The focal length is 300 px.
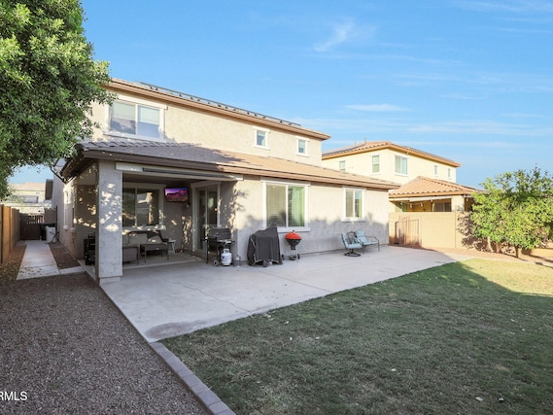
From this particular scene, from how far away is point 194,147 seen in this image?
11855 mm

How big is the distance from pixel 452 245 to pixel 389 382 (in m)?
15.6

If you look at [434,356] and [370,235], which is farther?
[370,235]

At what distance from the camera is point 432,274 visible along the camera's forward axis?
29.3 ft

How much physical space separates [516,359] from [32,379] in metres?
5.59

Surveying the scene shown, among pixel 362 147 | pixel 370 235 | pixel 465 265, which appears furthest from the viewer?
pixel 362 147

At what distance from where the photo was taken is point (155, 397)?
2.91m

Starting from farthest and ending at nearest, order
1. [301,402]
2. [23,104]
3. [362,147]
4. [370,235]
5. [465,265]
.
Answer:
1. [362,147]
2. [370,235]
3. [465,265]
4. [23,104]
5. [301,402]

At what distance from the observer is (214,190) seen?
11.2 metres

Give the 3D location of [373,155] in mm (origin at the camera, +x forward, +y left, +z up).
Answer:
(23887, -7747, 4202)

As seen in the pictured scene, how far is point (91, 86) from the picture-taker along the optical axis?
17.8 ft

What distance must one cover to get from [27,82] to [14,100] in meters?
0.40

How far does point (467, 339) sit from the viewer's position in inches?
166

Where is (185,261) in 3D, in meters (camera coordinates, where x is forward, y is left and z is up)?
(10.27, 3.20, -1.90)

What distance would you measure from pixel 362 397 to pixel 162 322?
330cm

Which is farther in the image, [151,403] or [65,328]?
[65,328]

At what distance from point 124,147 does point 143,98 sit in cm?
374

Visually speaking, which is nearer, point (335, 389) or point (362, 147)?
point (335, 389)

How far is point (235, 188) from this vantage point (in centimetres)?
991

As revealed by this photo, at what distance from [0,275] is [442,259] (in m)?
14.9

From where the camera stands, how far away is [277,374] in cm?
324

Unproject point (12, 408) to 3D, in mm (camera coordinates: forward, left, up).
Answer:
(2708, 2482, -1887)

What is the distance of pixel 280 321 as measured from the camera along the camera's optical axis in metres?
4.88
